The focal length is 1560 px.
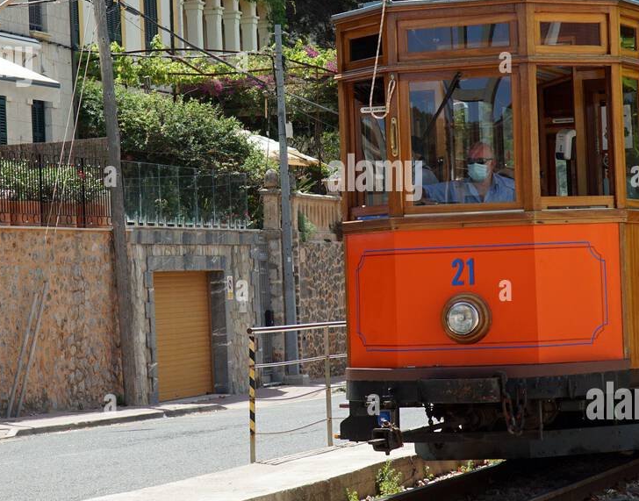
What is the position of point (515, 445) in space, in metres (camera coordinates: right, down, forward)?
(1.45, 1.44, 11.52)

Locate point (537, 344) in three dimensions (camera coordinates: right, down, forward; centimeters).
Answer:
(158, 68, 1128)

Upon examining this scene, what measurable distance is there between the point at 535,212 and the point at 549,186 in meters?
0.33

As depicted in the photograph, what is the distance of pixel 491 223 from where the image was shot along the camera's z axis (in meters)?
11.3

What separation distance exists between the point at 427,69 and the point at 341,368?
1947cm

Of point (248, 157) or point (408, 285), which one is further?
point (248, 157)

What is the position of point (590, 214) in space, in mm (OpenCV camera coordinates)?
(1984, -263, 11379)

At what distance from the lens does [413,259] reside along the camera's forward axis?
11525 millimetres

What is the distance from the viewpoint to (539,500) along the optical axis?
436 inches

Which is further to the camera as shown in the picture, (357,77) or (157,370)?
(157,370)

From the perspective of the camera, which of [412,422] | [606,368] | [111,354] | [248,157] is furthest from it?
[248,157]

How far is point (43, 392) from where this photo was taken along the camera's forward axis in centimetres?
2825

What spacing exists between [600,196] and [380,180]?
166 cm

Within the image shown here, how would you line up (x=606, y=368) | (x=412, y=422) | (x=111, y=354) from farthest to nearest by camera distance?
(x=111, y=354) → (x=412, y=422) → (x=606, y=368)

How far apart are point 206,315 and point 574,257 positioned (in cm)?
2371

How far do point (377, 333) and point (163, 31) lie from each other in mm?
31458

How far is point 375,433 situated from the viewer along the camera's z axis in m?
11.9

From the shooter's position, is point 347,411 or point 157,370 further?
point 157,370

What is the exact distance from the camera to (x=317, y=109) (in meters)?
45.4

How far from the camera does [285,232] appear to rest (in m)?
35.3

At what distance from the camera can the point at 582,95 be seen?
11.6 meters

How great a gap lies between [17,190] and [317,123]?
18.2 metres

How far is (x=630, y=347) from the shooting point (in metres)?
11.5
